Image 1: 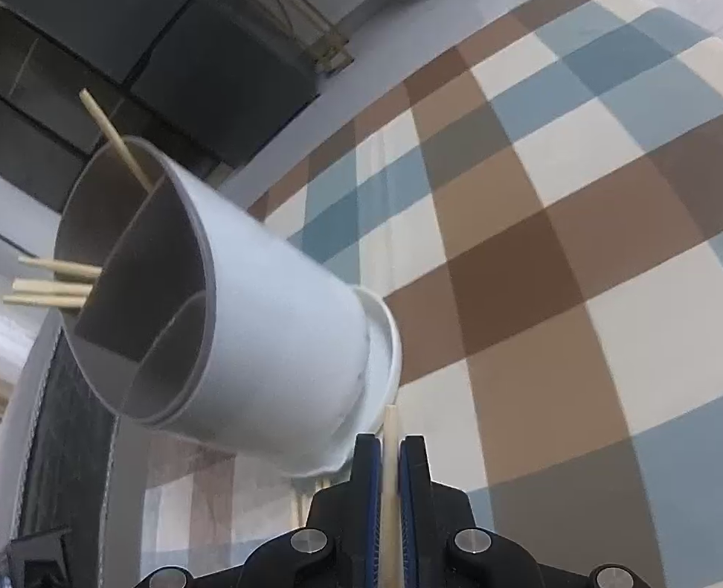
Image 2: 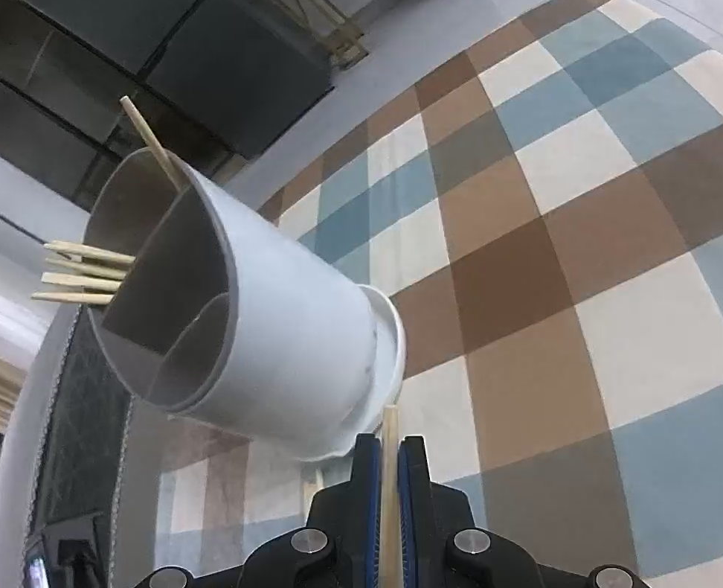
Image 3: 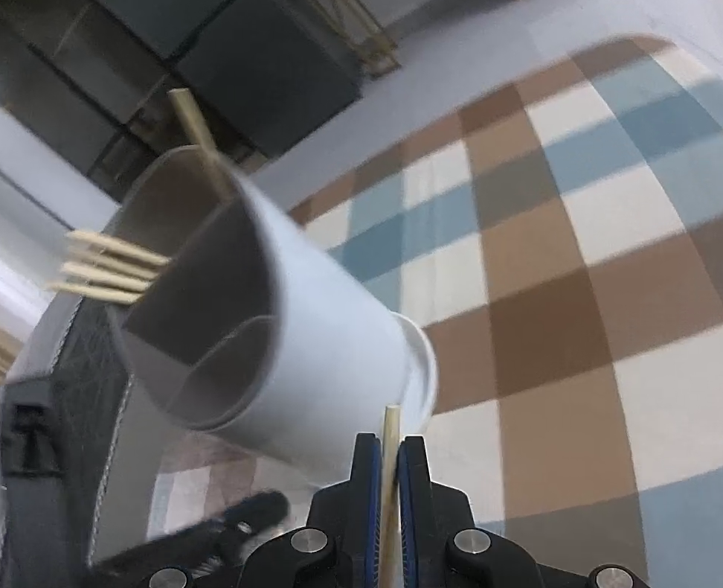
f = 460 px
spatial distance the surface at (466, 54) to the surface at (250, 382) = 60.0 in
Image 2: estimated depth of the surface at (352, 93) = 60.3 in
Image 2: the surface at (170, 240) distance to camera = 8.4 in
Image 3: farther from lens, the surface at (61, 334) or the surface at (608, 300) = The surface at (61, 334)
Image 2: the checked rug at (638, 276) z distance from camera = 7.2 in
